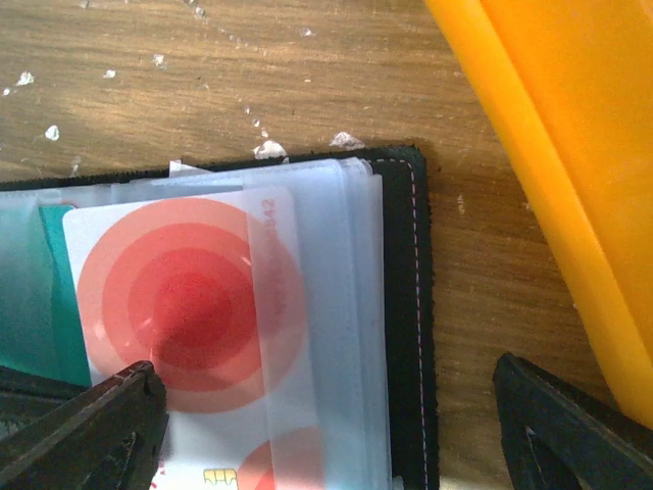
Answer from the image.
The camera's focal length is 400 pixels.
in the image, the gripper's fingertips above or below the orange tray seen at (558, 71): Below.
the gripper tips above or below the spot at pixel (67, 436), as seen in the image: Above.
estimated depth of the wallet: 10 centimetres.
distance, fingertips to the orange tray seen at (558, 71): 8 centimetres.
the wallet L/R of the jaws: Right.
